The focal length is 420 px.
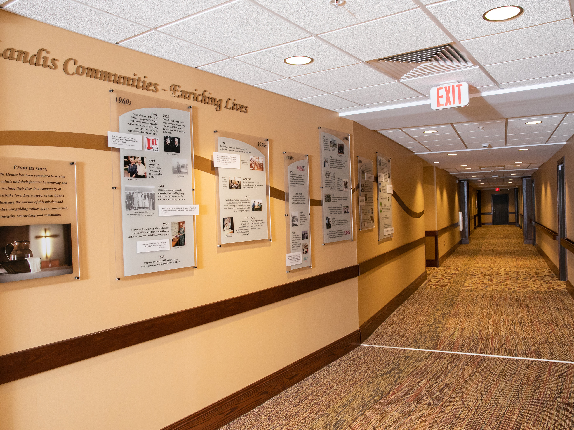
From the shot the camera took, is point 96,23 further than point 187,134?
No

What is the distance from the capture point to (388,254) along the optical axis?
21.4ft

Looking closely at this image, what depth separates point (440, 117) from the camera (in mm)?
5022

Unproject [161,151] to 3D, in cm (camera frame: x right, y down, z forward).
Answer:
(-87, -44, 292)

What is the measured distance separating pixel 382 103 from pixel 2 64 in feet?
11.3

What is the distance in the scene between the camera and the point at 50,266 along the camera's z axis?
7.72 ft

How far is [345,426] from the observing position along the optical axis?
10.8 ft

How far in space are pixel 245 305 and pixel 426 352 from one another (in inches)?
99.5

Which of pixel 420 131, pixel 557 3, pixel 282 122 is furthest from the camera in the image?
pixel 420 131

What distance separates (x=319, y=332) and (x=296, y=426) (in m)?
1.29

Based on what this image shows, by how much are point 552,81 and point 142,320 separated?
4.02m

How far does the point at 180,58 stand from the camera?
118 inches

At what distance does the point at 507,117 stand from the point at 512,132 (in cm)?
146

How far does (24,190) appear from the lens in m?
2.26

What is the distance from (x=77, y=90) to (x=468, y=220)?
1876 centimetres

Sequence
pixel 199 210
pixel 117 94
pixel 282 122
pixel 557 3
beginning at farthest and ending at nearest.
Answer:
1. pixel 282 122
2. pixel 199 210
3. pixel 117 94
4. pixel 557 3

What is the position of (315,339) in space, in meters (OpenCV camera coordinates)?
(0.30, 1.33, 4.45)

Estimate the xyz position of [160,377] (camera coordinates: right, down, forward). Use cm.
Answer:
(-88, 113, 291)

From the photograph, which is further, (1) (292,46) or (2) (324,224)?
(2) (324,224)

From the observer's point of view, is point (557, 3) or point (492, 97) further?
point (492, 97)

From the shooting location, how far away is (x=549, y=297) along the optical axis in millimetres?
7276

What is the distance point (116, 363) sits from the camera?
2.66 m

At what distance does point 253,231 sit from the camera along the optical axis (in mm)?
3654
